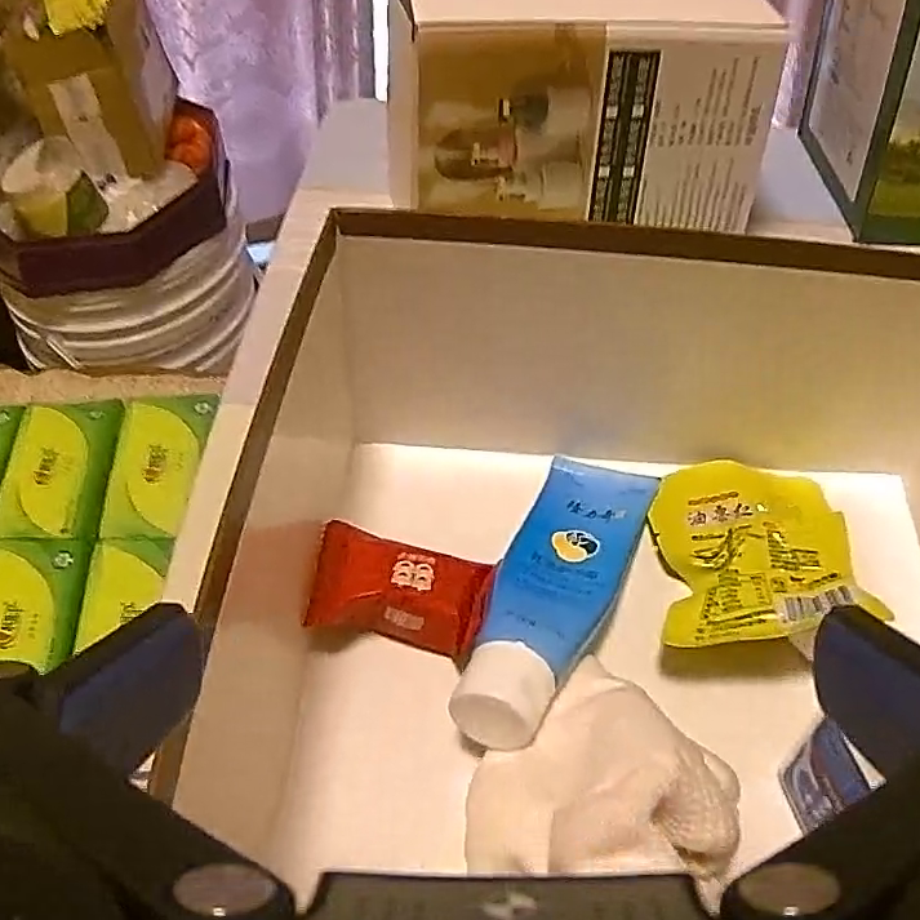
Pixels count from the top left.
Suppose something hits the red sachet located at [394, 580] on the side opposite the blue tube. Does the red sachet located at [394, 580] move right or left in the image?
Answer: right
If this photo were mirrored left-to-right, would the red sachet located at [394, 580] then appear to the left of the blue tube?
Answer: no
